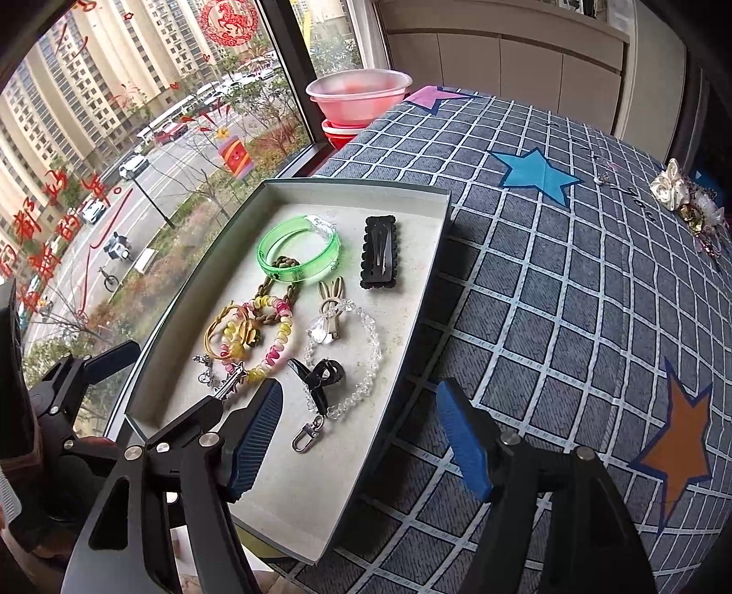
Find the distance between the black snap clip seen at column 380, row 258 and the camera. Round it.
0.23 m
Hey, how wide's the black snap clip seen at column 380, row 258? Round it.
0.03 m
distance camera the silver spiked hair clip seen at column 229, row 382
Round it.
0.19 m
